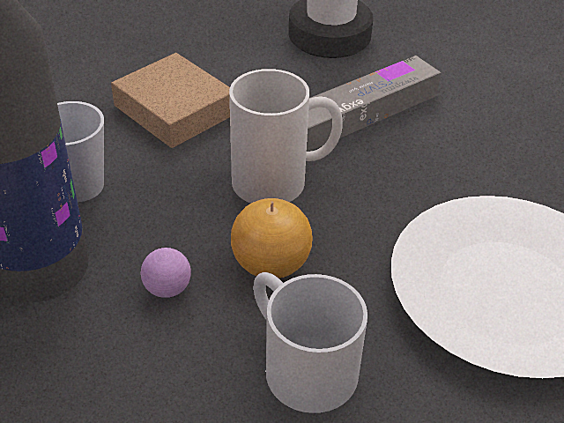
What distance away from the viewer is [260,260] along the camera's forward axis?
0.689 m

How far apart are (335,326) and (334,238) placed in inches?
4.99

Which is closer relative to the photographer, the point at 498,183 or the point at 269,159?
the point at 269,159

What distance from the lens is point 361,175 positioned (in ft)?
2.736

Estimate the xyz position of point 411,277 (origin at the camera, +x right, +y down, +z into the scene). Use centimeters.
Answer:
(11.3, 5.7, 71.3)

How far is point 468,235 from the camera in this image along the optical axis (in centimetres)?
76.3

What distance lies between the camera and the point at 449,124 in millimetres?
900

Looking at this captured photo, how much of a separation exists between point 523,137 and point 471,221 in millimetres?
170

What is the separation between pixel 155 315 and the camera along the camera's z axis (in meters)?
0.694

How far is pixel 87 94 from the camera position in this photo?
0.926 m

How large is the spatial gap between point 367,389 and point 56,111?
32.3 cm

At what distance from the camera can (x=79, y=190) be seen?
78.4 cm

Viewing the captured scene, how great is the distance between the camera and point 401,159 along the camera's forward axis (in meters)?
0.855

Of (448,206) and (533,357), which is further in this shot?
(448,206)

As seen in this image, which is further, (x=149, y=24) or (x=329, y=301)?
(x=149, y=24)

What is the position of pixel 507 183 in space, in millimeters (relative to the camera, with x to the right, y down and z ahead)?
(229, -28, 830)

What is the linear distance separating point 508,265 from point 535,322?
6.6 cm
